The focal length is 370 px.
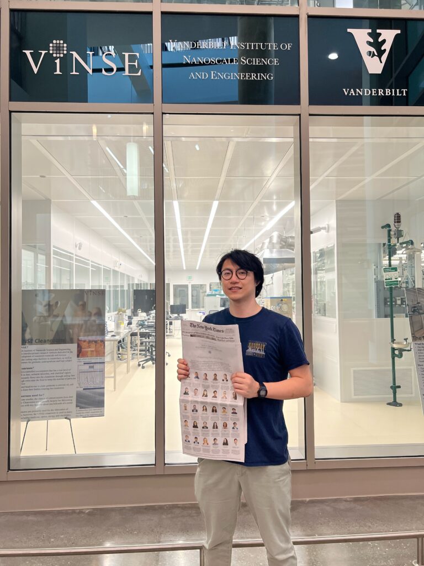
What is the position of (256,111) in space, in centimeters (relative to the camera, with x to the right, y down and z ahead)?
(33, -125, 270)

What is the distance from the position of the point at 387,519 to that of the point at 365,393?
1.40 metres

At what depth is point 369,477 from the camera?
8.70ft

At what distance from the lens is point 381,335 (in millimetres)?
3641

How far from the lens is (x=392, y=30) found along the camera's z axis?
109 inches

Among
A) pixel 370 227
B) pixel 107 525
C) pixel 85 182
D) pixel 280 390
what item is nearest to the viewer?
pixel 280 390

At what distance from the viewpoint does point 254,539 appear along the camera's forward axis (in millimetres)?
1802

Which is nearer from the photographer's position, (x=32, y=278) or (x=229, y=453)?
(x=229, y=453)

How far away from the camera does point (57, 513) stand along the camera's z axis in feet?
8.04

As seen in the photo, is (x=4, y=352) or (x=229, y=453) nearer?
(x=229, y=453)

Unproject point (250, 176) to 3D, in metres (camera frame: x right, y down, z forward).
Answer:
(0.39, -1.09, 3.77)

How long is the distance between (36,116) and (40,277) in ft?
3.84

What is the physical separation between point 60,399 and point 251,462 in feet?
5.79

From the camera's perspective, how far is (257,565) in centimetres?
195

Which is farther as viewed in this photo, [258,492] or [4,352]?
[4,352]

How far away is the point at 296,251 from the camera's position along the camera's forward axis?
113 inches

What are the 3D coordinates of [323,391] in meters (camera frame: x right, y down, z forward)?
(1.03, 1.00, 3.38)

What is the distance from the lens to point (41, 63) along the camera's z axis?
2617 mm

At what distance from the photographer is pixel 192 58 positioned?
8.84ft

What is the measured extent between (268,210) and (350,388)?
1.98m

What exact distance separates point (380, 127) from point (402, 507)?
110 inches

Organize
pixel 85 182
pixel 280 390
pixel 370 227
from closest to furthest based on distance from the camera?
pixel 280 390
pixel 85 182
pixel 370 227

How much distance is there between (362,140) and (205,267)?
175 centimetres
